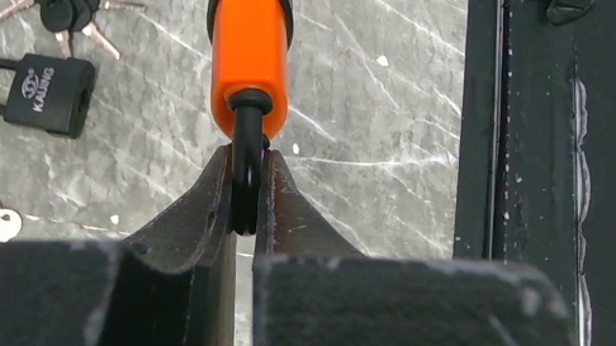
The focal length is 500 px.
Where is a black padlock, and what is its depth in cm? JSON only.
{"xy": [48, 96], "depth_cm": 34.4}
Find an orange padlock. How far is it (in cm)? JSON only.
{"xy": [249, 55], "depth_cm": 11.6}
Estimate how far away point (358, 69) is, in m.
0.411
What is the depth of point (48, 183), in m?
0.354
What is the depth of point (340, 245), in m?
0.080
